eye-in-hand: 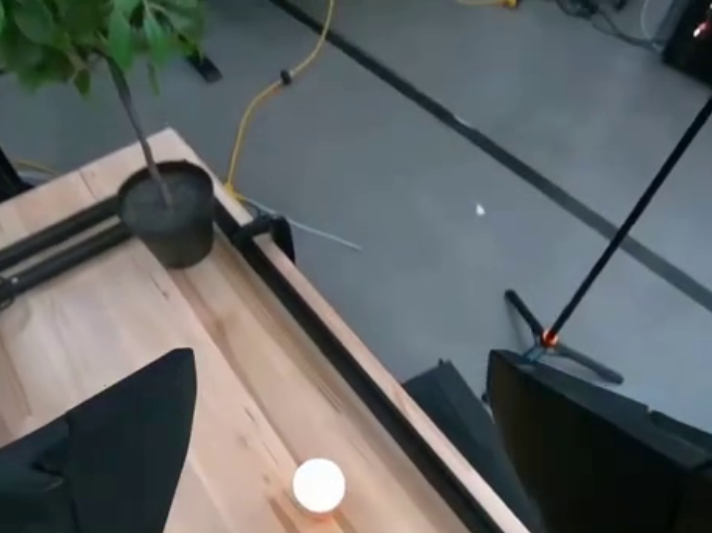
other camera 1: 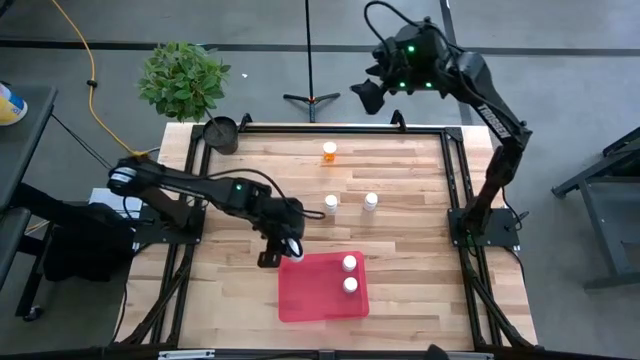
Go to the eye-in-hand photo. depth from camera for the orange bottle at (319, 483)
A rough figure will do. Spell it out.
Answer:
Seventeen inches.
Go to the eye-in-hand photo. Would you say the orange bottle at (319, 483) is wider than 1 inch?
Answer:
Yes.
